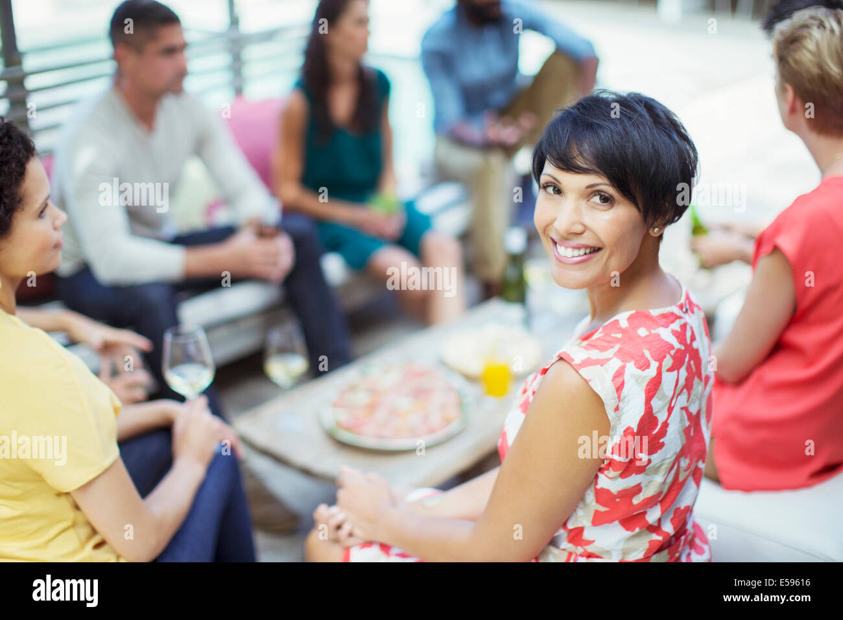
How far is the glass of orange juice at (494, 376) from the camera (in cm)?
217.8
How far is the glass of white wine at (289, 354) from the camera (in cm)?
219.3
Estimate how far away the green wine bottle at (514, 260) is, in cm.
264.1
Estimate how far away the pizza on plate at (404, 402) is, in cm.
212.3
